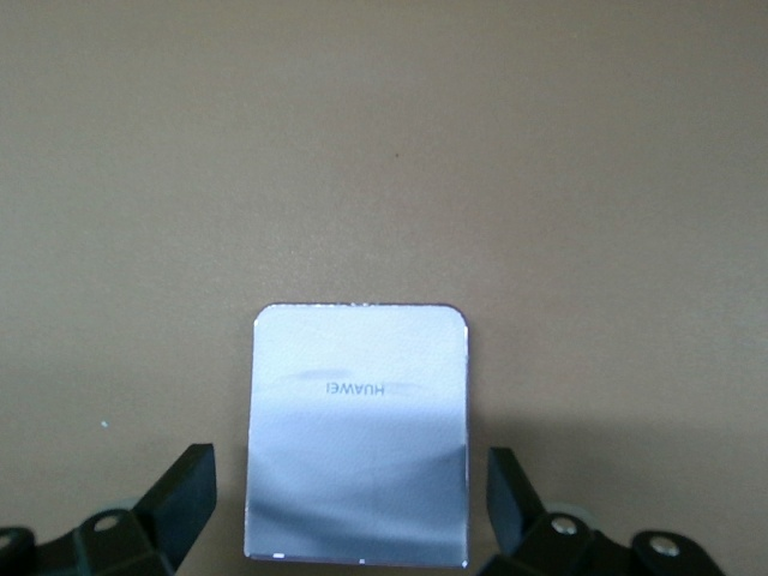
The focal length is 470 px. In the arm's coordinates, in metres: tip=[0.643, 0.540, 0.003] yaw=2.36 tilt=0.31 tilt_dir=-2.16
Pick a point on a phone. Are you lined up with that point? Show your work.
Phone: pixel (357, 433)
Going straight down, the gripper lands at: (356, 458)
Error right in the picture ≈ 0.001 m
Error up in the picture ≈ 0.010 m
Picture right, in the arm's axes = (cos(yaw), sin(yaw)) = (cos(2.36), sin(2.36)) = (-0.710, 0.704)
Picture up, in the arm's axes = (-sin(yaw), cos(yaw)) = (-0.704, -0.710)
Move = error right × picture right + error up × picture up = 0.001 × (-0.710, 0.704) + 0.010 × (-0.704, -0.710) = (-0.008, -0.006) m
New position = tip + move = (0.643, 0.540) + (-0.008, -0.006) = (0.635, 0.534) m
Distance to move = √((-0.008)² + (-0.006)²) = 0.010 m
Lined up (within 0.02 m)? 0.010 < 0.02, so yes
